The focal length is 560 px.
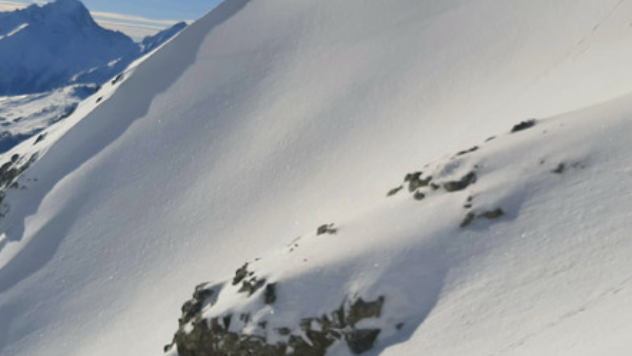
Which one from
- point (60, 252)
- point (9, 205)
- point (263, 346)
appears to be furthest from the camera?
point (9, 205)

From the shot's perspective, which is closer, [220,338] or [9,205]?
[220,338]

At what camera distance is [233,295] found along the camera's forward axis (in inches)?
845

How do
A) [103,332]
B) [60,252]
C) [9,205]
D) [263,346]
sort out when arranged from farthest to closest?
1. [9,205]
2. [60,252]
3. [103,332]
4. [263,346]

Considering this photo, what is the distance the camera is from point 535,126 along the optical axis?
24025 mm

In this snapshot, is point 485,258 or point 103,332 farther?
point 103,332

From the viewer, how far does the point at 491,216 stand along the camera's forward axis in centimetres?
2035

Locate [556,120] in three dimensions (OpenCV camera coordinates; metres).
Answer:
(9.61, -2.34, 23.83)

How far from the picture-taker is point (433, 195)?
22.6 m

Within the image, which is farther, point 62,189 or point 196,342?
point 62,189

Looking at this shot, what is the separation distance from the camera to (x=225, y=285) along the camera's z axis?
23.5 metres

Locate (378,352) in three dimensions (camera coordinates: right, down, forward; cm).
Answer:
(182, 531, 1771)

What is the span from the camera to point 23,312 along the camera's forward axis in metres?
39.5

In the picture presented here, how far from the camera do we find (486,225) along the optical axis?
792 inches

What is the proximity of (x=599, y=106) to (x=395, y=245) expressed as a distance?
10.6 m

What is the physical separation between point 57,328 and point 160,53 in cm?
3350

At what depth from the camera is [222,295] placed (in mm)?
22482

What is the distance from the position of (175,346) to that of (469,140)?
1768 centimetres

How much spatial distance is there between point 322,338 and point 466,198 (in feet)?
24.3

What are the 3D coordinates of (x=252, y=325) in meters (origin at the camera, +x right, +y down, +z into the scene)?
(-2.26, 5.09, 19.54)

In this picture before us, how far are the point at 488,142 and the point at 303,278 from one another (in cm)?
1008

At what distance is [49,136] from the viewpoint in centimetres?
6103

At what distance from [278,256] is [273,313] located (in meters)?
3.89
